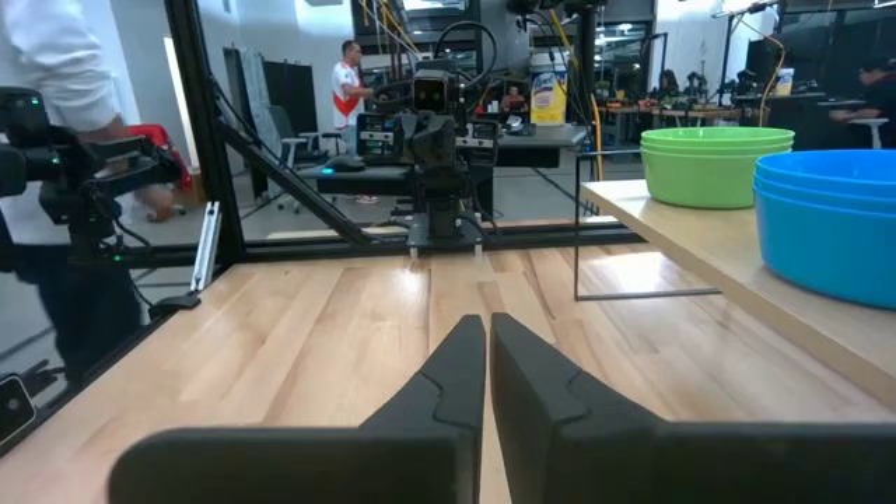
If the gripper moves 5 cm in the direction it points, is it still short of the blue bowl at (826, 245), or not? (Y/N) Y
If you want to line up with the blue bowl at (826, 245), is it a left or a right move? Reply in plain English. From what I can see, right.
